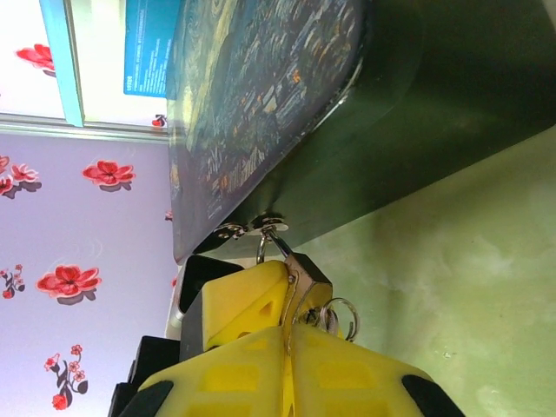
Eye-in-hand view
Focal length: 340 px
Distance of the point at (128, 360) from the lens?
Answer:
721 millimetres
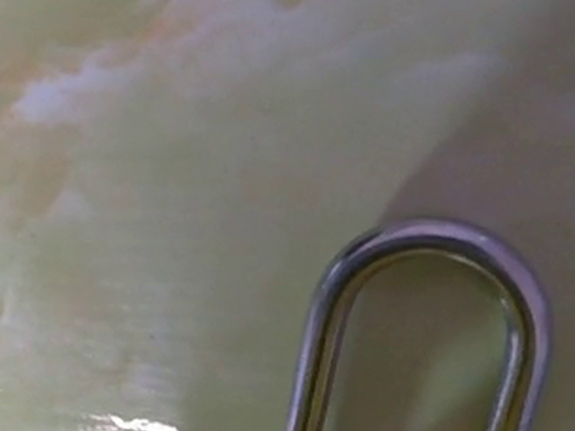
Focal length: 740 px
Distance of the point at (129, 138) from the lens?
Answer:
85 millimetres
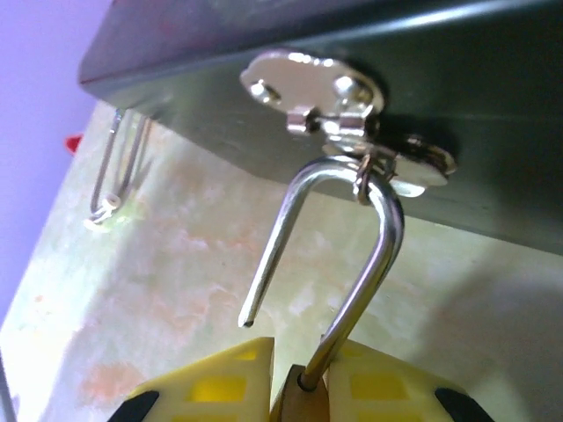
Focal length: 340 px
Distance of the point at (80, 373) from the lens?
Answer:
240 millimetres
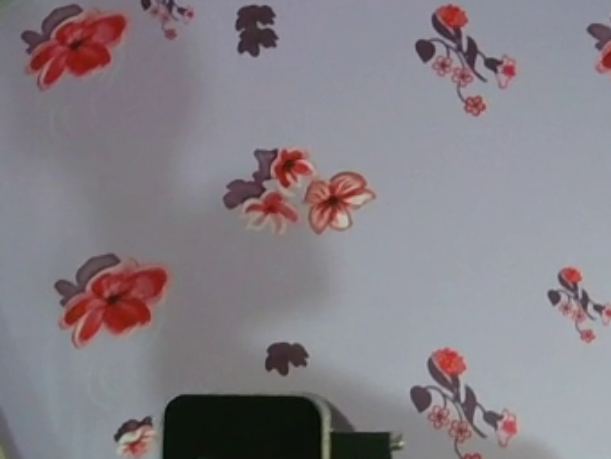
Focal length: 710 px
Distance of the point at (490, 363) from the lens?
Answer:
665 millimetres
